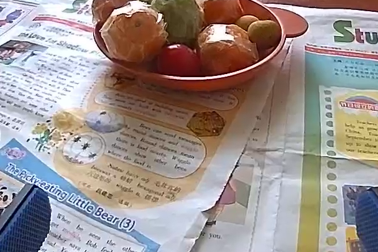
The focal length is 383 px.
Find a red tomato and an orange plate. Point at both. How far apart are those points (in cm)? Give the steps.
Red tomato: at (179, 58), depth ≈ 25.8 cm
Orange plate: at (206, 80), depth ≈ 24.1 cm
Gap in the image plane ≈ 2.4 cm
Depth gap = 25.8 - 24.1 = 1.7 cm
Distance = √(gap in the image plane² + depth gap²) = √(2.4² + 1.7²) = 2.9 cm
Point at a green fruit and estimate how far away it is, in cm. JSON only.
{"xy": [181, 11], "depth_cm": 27.7}
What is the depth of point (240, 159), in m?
0.222
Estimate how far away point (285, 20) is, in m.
0.298
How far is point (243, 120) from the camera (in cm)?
24.7
